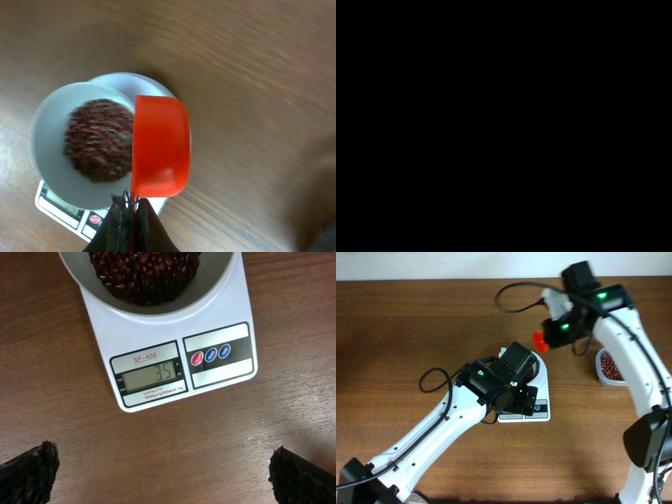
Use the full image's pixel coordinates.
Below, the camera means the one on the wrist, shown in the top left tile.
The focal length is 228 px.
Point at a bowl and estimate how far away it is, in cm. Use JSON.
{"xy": [50, 143], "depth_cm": 24.4}
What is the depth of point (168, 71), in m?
0.269
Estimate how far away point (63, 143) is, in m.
0.258
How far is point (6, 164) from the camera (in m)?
0.341
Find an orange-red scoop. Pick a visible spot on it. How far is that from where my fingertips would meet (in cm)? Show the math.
Where the fingertips would meet: pixel (134, 208), depth ≈ 9.5 cm
Orange-red scoop: pixel (159, 146), depth ≈ 10.8 cm
Forward = object depth - fingertip depth = 10.8 - 9.5 = 1.3 cm
Right of the fingertips ≈ 1.2 cm
Down from the fingertips ≈ -2.5 cm
Distance = √(forward² + right² + down²) = √(1.3² + 1.2² + (-2.5)²) = 3.1 cm
